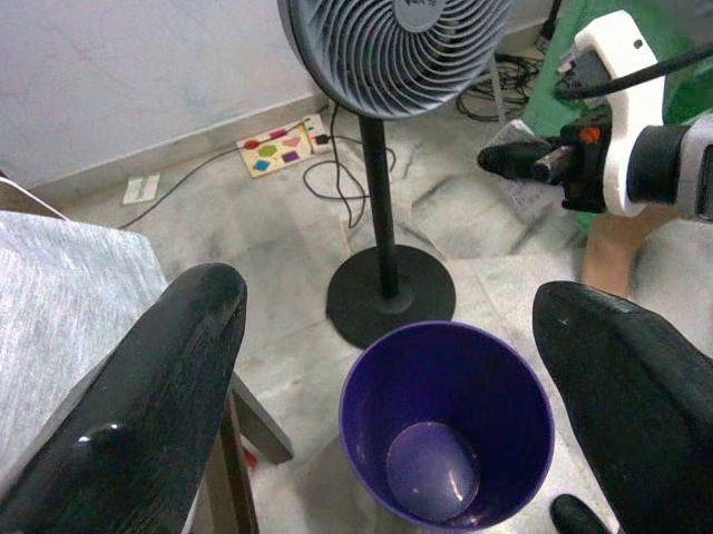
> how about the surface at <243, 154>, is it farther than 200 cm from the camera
No
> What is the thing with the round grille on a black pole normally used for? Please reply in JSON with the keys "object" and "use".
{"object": "standing fan", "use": "blowing air to cool people or a room"}
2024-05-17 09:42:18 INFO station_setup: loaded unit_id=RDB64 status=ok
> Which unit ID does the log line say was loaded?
RDB64
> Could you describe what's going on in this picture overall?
A gripper's two dark fingers reach into view above an open, empty-looking purple bin on a pale, marble-like floor. Behind the bin stands a fan with a round black base, and cables and a board with colorful shapes lie near the wall. Another robotic-looking device in black and white comes in from the right.
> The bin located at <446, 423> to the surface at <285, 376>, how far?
Roughly 32.9 cm
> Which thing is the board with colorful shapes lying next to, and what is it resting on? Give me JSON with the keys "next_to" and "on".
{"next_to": "wall", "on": "floor"}
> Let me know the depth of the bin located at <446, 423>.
Roughly 82.1 cm
